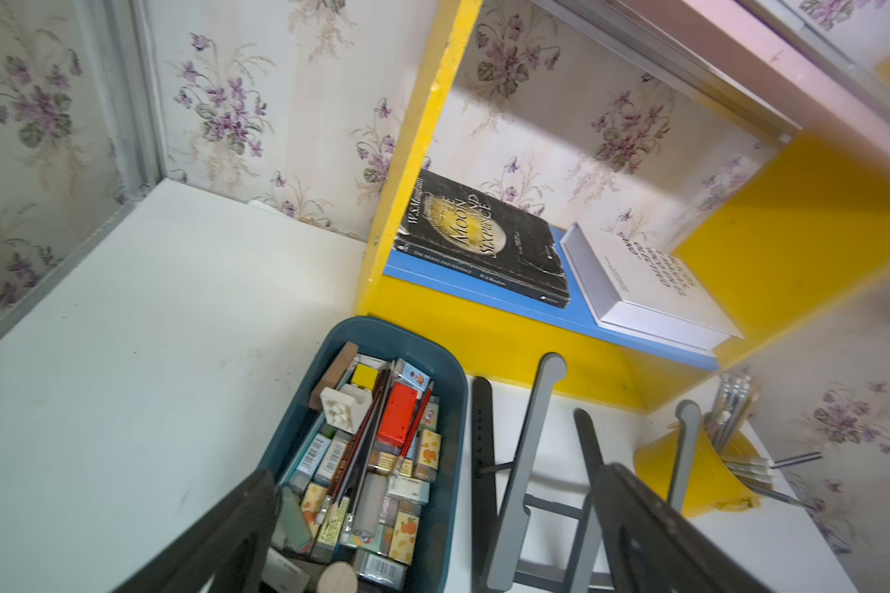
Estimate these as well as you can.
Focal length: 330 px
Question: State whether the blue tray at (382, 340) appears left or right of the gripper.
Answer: left

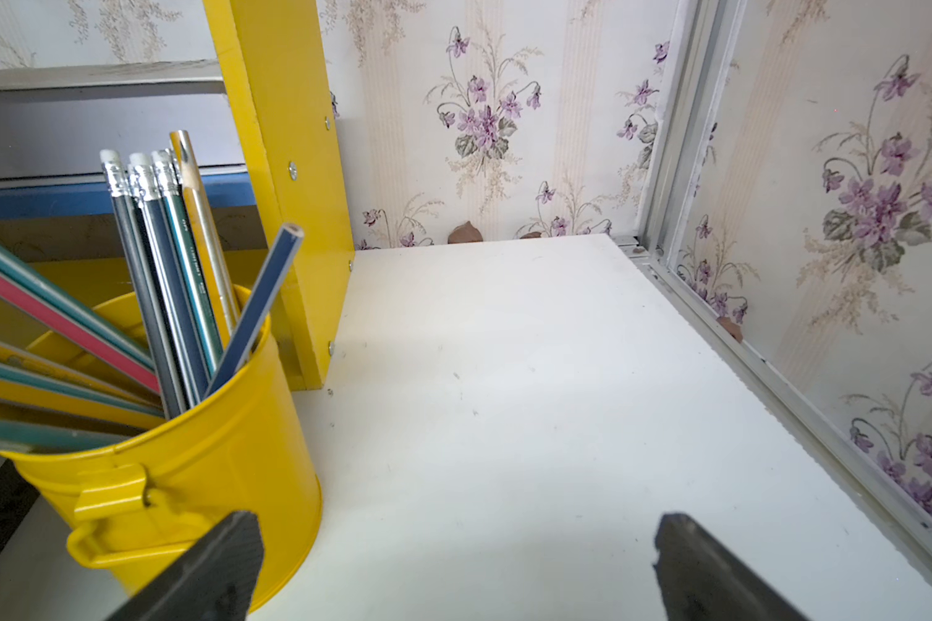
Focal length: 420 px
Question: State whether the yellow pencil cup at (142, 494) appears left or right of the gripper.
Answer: left

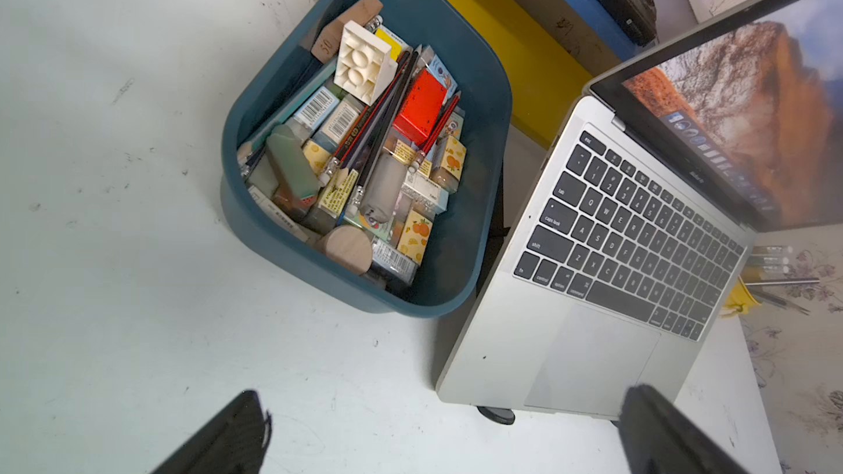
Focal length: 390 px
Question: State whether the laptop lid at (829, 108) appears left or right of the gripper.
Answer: right

